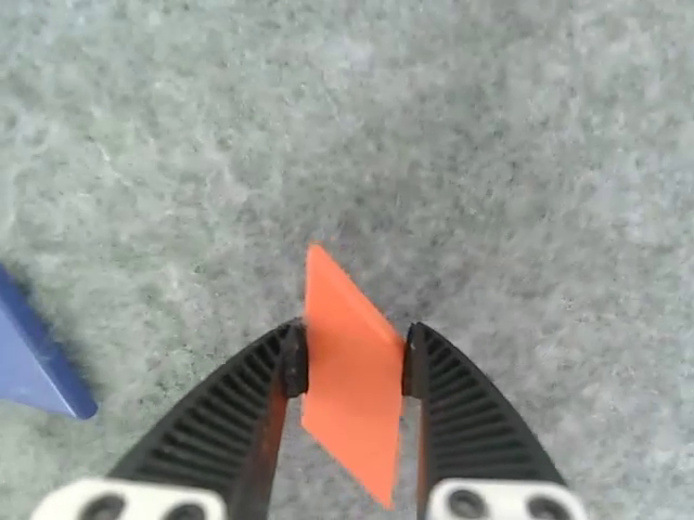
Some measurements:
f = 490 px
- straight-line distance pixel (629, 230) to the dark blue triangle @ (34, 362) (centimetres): 17.6
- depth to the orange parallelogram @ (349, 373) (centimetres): 12.9
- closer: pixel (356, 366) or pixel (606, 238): pixel (356, 366)
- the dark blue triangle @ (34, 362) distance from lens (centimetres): 13.0
